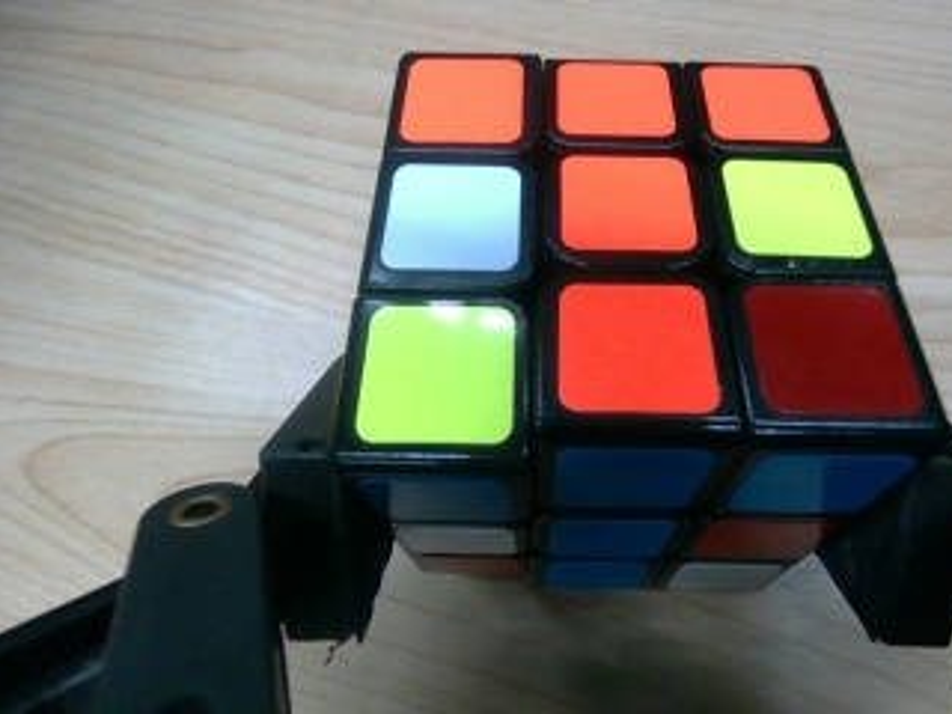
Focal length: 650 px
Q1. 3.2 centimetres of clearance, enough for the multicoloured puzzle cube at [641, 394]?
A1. No.

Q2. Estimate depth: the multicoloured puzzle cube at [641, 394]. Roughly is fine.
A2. 6 centimetres or so.

